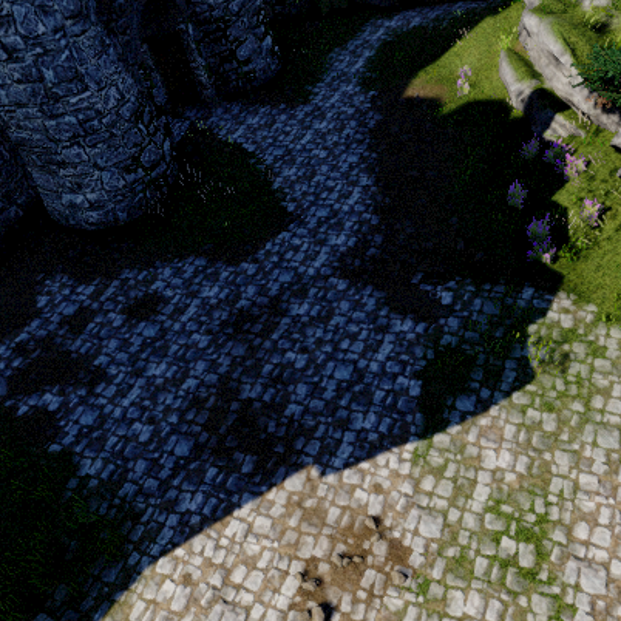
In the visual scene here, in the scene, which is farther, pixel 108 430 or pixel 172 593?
pixel 108 430

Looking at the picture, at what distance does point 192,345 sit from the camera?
1284cm

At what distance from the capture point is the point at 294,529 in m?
8.92

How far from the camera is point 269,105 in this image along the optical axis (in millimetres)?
20435

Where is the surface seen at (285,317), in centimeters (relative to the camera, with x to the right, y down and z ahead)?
(-64, 27, 1296)

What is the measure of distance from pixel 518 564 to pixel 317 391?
5257 mm

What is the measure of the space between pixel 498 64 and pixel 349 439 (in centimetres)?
1558

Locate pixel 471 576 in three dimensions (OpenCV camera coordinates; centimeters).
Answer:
(279, 462, 788)

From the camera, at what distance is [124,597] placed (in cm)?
869

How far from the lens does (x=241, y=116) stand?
20254mm

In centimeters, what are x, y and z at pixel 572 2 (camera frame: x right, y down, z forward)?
(828, -952, 1672)

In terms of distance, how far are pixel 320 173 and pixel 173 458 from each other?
34.2 feet

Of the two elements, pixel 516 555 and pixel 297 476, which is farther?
pixel 297 476

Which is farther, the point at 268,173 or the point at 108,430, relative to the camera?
the point at 268,173

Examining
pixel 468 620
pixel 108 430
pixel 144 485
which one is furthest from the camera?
pixel 108 430

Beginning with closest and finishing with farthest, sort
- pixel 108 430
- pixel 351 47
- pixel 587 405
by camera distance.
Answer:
pixel 587 405
pixel 108 430
pixel 351 47

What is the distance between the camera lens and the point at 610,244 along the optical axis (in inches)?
487

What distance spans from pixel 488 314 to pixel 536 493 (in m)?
4.44

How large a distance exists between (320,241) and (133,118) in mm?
6843

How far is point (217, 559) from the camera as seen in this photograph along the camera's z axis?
28.8 ft

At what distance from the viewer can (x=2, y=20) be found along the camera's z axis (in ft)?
43.5

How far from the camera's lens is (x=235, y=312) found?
1342 centimetres

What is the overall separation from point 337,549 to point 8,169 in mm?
16138
